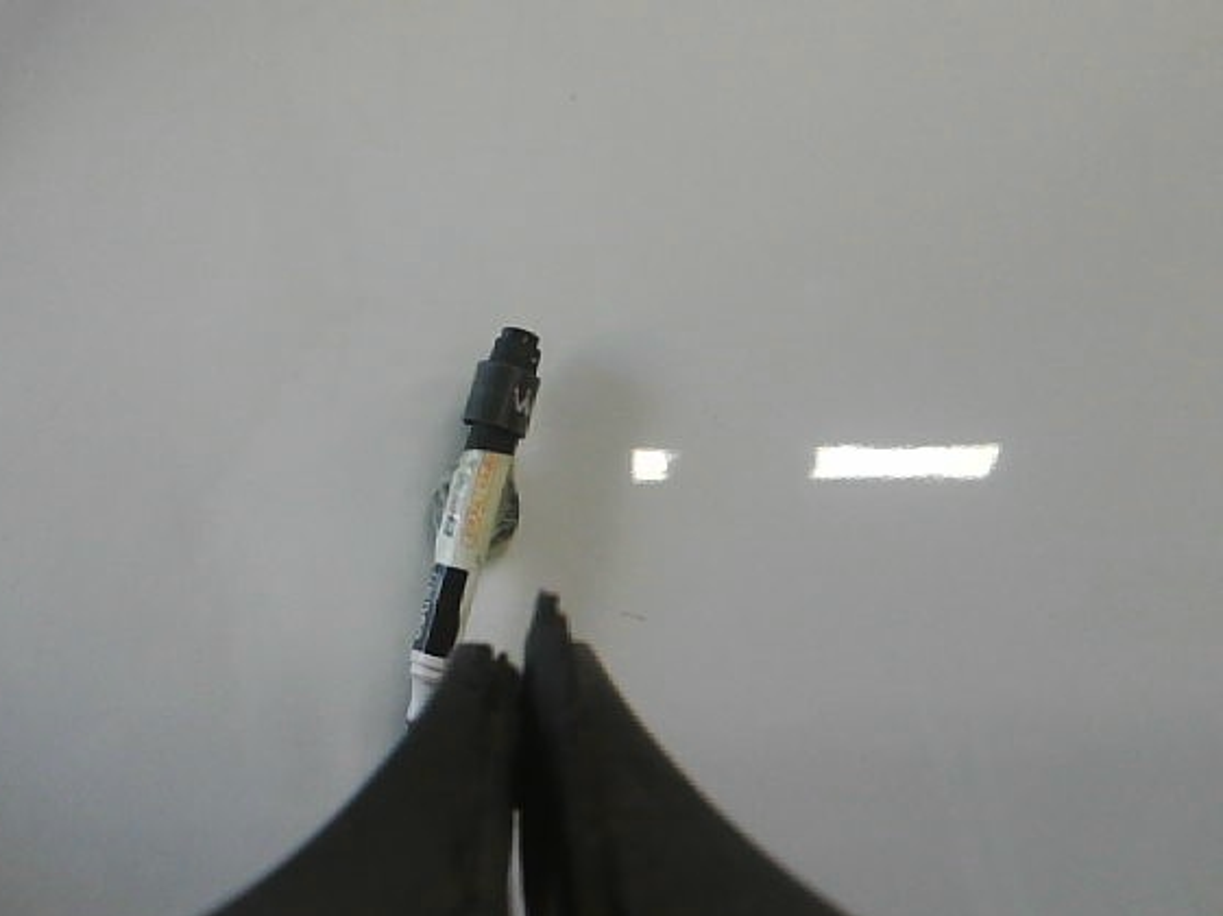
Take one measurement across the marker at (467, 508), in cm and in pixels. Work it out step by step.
True size ≈ 12.3 cm
Edges: (410, 693), (523, 330)
Size in pixels = √((523 - 410)² + (693 - 330)²) = 380 px
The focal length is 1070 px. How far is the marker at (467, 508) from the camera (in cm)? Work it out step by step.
Depth = focal length · true size / size in pixels = 1070 · 12.3 / 380 = 34.6 cm
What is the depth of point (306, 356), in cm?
37.8
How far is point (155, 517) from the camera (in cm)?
37.4
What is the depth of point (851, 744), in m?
0.352
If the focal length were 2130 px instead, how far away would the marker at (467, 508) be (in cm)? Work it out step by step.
Depth = focal length · true size / size in pixels = 2130 · 12.3 / 380 = 68.9 cm
